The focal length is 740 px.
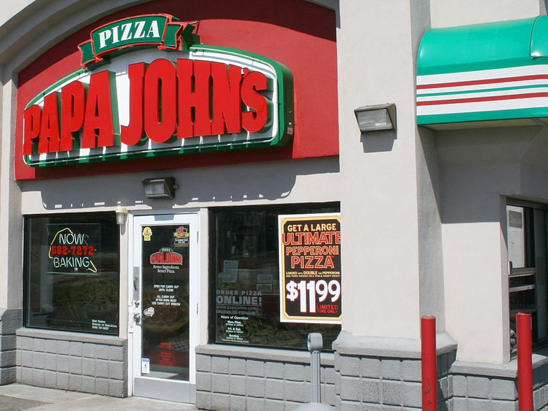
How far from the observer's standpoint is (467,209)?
7.67m

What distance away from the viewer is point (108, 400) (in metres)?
9.59

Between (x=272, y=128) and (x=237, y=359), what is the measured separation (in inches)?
105

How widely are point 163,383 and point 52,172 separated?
3399 mm

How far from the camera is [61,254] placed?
1064 centimetres

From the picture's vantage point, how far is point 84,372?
10.0m

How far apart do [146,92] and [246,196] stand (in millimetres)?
1834

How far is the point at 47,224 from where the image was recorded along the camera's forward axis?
10.8 metres

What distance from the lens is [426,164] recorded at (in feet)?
24.3

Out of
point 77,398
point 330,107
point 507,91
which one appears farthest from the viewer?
point 77,398

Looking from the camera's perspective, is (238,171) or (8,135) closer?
(238,171)

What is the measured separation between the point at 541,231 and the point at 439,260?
2.14 m

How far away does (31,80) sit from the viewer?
10.9m

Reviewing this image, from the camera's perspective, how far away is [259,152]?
8.63 metres

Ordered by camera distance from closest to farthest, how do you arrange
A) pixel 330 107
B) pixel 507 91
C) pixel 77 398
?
pixel 507 91 → pixel 330 107 → pixel 77 398

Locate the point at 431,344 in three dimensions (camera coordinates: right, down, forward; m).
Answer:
(1.38, 1.22, 6.73)

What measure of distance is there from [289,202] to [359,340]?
1882 mm

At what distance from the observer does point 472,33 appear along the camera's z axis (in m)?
7.17

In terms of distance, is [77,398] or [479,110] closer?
[479,110]

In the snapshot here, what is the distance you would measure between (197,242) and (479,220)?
341 cm

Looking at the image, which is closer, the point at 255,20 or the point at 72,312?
the point at 255,20

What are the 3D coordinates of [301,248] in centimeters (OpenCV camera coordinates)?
(30, 48, 845)

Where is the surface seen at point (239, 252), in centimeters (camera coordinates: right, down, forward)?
(-42, 56, 892)
